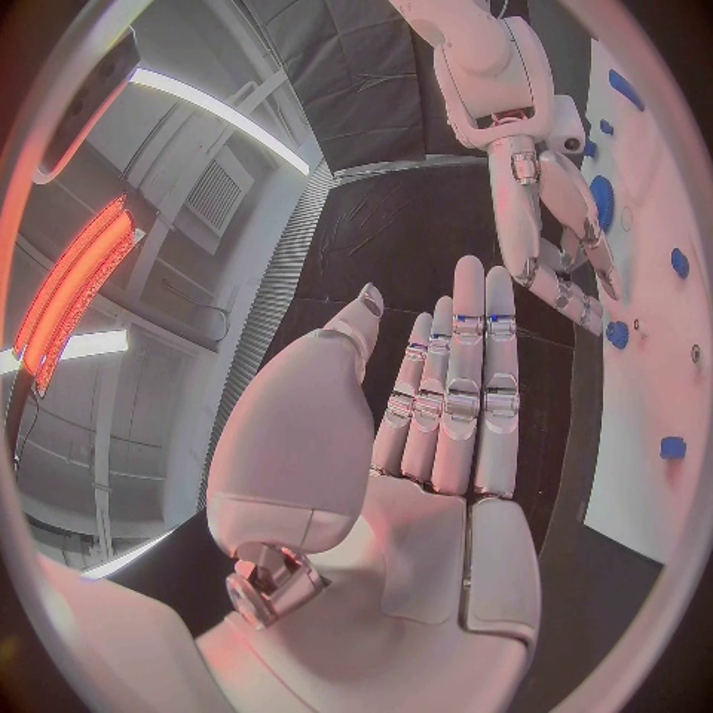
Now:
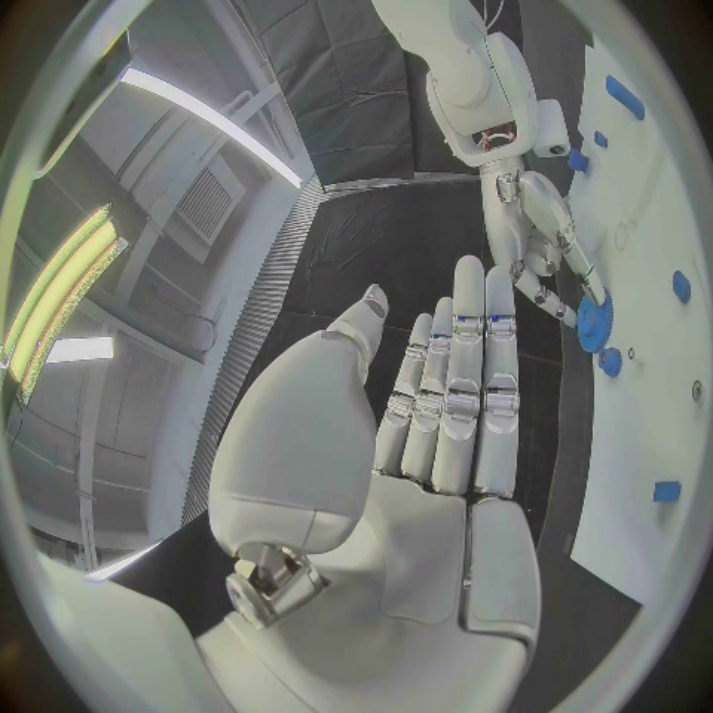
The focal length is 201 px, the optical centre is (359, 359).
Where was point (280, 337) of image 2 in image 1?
[292, 325]
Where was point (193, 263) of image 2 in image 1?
[204, 255]
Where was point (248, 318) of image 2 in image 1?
[261, 306]
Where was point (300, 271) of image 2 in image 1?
[312, 257]
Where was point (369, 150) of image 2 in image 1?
[378, 135]
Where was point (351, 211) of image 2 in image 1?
[361, 196]
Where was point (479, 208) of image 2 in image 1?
[490, 191]
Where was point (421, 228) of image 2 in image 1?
[432, 211]
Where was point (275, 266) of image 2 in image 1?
[286, 254]
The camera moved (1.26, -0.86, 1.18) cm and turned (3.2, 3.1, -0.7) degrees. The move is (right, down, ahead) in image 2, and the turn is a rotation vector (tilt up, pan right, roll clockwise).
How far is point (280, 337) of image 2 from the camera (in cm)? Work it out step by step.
Same point in image 1: (292, 325)
Lens distortion: small
With the camera's turn undone = (292, 325) rotated by (-3.2, -3.1, 0.7) degrees = (281, 335)
Disparity in y = 335 - 337 = -2 px, too small to triangulate
Depth ≈ 109.6 cm
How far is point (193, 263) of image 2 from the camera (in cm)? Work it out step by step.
Same point in image 1: (204, 255)
Lens distortion: too large to triangulate
Depth ≈ 142.8 cm
